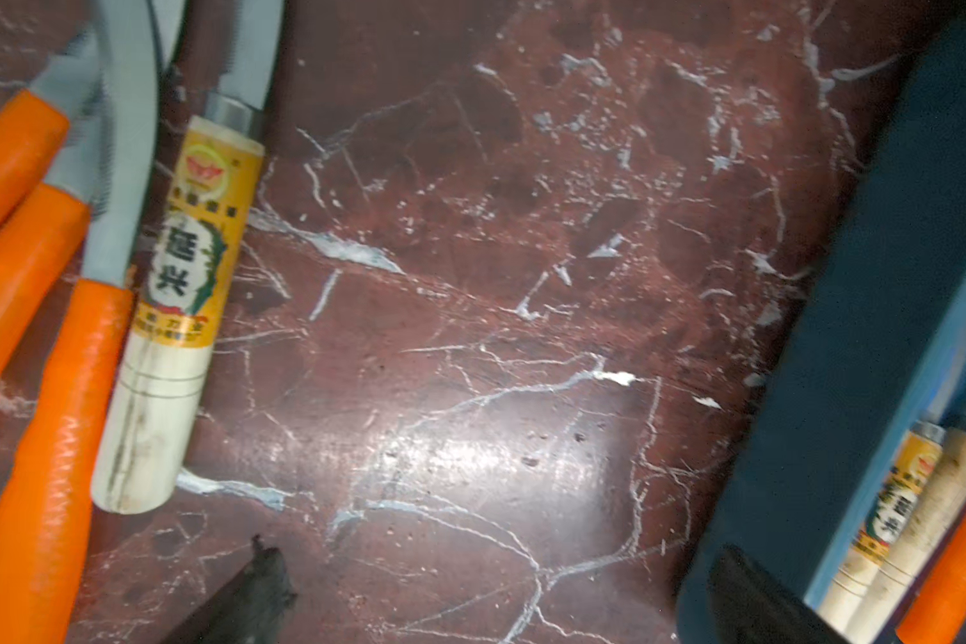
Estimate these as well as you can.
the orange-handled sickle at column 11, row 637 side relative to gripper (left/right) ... left
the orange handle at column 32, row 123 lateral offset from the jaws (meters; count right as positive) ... -0.141
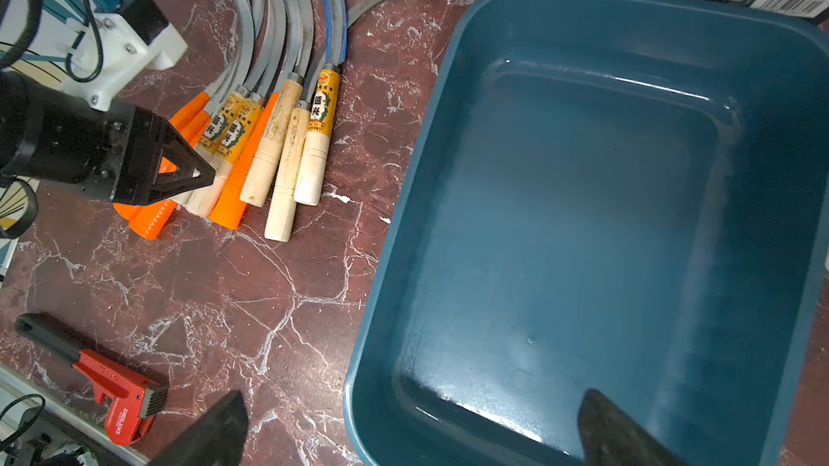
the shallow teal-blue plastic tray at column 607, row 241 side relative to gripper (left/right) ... right
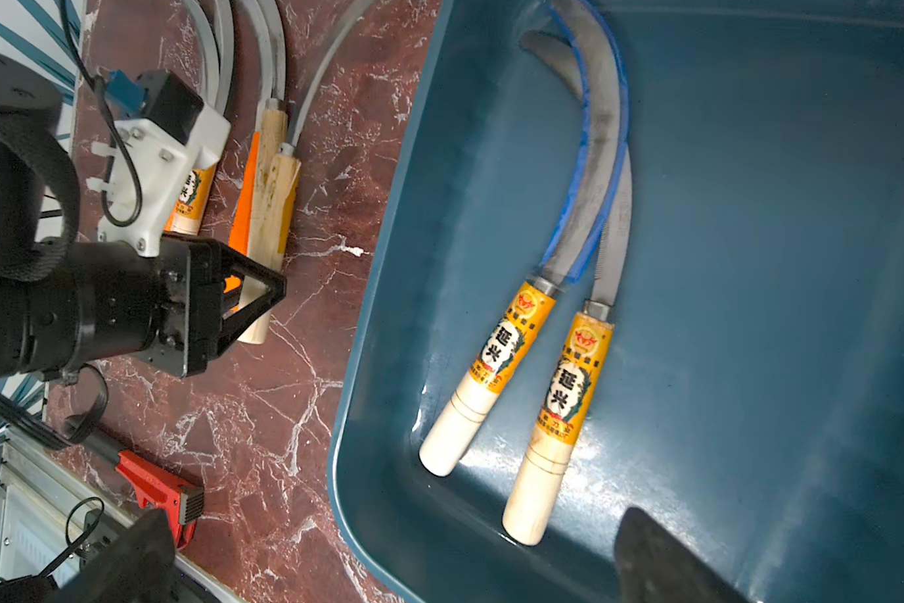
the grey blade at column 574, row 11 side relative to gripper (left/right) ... right
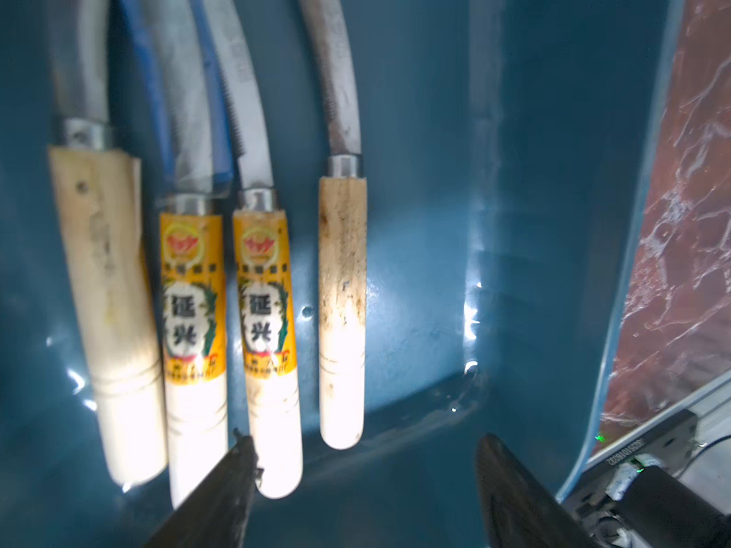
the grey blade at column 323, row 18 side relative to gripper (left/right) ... left
